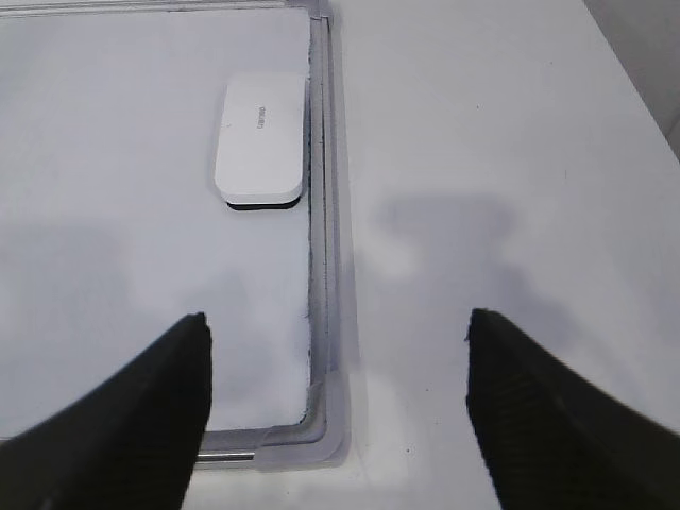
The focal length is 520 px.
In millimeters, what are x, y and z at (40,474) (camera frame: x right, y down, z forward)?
(-36, 29, 63)

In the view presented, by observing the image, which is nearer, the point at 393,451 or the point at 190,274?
the point at 393,451

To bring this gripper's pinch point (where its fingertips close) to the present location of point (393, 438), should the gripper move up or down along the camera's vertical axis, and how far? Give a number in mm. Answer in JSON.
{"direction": "down", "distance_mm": 87}

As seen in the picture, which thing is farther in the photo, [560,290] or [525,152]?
[525,152]

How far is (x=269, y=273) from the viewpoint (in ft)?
1.13

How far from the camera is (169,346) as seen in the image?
0.324 ft

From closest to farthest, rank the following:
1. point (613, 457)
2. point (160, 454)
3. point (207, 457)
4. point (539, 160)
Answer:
point (613, 457)
point (160, 454)
point (207, 457)
point (539, 160)

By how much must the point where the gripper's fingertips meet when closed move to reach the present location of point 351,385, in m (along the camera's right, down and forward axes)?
(0.006, 0.063, 0.187)

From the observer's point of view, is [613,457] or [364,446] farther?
[364,446]

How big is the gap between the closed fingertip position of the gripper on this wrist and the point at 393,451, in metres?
0.19

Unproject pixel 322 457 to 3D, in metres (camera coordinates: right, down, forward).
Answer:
(-0.010, 0.113, 0.267)

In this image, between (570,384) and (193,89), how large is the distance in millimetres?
435

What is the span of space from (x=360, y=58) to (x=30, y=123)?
0.950 ft

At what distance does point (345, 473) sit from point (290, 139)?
225 millimetres

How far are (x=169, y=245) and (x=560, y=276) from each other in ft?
0.87

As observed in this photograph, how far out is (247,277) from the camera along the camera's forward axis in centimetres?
34.3

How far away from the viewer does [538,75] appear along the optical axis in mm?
472

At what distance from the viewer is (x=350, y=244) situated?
1.198 ft

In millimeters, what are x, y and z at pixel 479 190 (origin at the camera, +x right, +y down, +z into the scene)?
(104, -34, 394)

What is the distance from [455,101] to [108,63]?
1.038ft

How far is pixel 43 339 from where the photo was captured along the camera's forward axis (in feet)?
1.05

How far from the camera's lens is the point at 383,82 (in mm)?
469

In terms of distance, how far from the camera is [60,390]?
11.87 inches

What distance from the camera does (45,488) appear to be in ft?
0.20

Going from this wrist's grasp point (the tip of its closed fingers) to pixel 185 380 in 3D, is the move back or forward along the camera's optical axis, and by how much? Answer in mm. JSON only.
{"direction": "back", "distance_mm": 20}

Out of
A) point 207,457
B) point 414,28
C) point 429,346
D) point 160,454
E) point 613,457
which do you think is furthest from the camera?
point 414,28

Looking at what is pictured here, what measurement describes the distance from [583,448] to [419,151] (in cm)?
36.2
